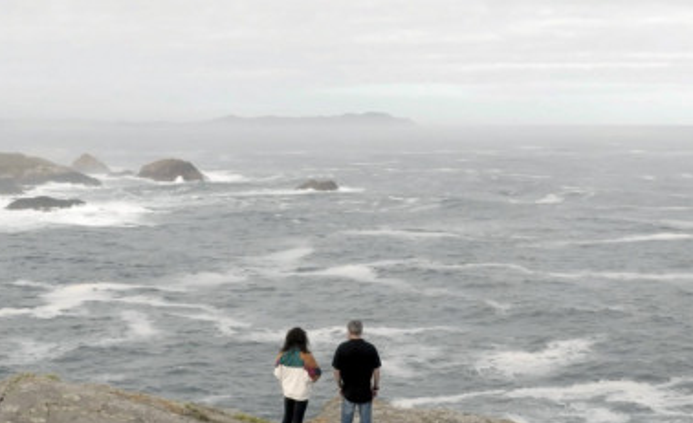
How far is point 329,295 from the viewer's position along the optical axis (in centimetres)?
6740

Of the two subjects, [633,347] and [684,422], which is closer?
[684,422]

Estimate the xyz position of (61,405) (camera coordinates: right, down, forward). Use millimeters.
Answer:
(-7144, 4903, 19600)

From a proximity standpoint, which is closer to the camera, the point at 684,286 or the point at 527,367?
the point at 527,367

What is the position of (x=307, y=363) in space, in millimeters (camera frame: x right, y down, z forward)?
(-802, 3130, 15911)

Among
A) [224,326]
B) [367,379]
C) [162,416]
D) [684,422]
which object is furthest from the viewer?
[224,326]

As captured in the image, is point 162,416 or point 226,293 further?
point 226,293

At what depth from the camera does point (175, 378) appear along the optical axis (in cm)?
4804

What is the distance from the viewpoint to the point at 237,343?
54933 millimetres

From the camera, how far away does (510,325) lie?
58.1 metres

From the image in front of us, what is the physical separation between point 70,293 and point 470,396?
40.1 m

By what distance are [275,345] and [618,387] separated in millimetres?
22625

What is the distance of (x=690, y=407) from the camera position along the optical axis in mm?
43305

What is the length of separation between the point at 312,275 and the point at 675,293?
107 ft

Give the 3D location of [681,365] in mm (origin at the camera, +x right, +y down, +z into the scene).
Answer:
(21506, 9948, 49507)

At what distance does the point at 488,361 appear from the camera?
5008cm

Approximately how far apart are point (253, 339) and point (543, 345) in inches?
799

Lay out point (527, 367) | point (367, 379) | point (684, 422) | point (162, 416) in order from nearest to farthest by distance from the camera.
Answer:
1. point (367, 379)
2. point (162, 416)
3. point (684, 422)
4. point (527, 367)

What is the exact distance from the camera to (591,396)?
146ft

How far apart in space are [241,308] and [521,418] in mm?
29985

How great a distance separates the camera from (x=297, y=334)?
51.7 ft

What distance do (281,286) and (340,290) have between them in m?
5.83

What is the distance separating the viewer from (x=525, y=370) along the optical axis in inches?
1906
